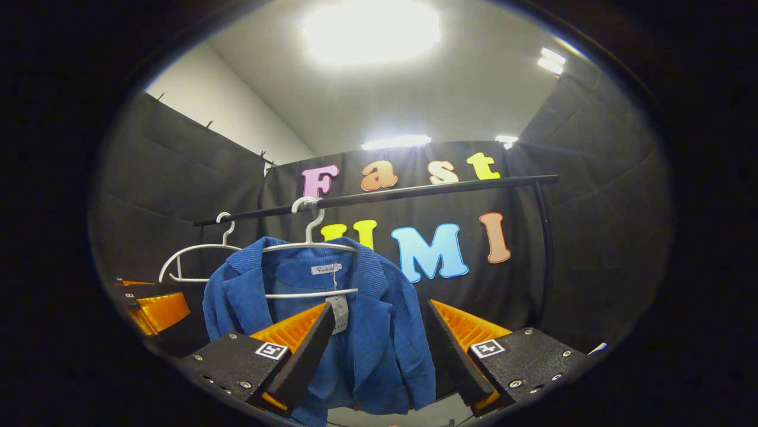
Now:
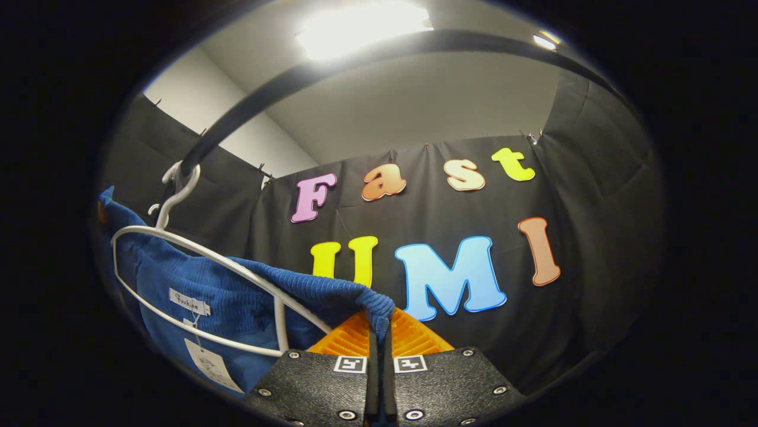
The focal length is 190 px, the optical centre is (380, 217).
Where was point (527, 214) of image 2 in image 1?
[488, 209]
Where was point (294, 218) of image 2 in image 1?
[302, 203]
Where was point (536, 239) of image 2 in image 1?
[492, 229]
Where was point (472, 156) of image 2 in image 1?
[451, 159]
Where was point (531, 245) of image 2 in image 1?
[488, 233]
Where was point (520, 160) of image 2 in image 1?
[490, 164]
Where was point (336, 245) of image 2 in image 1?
[343, 227]
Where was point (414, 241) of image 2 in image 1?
[404, 225]
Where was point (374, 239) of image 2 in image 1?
[374, 223]
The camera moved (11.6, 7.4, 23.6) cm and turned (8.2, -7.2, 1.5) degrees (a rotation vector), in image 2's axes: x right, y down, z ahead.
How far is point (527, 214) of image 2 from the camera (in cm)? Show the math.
Same point in image 1: (488, 209)
Lens distortion: too large to triangulate
Depth ≈ 55.4 cm
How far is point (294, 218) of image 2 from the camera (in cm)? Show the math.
Same point in image 1: (302, 203)
Lens distortion: small
Without the rotation = (302, 203) rotated by (-8.2, 7.2, -1.5) degrees = (329, 232)
Disparity in x = 329 - 294 = 35 px
Pixels from centre = 329 - 380 = -51 px
Depth = (focal length · move right - pixels from centre · move ahead) / disparity = (190 · 11.6 - (-51) · 23.6) / 35 = (2204 - (-1203.6)) / 35 = 3407.6 / 35 = 97.4 cm
